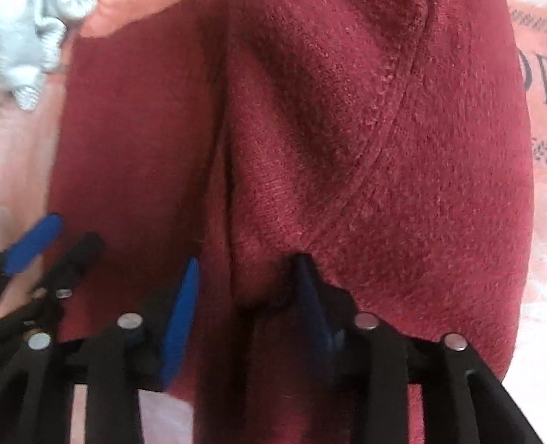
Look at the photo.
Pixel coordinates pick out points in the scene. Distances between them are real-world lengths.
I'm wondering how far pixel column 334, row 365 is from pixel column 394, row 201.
Best guess: 6.4 centimeters.
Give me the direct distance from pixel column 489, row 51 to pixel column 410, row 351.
My estimate is 11.6 centimeters.
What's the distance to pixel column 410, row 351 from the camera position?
7.9 centimeters from the camera.
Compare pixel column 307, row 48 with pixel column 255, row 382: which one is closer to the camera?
The nearer one is pixel column 307, row 48.
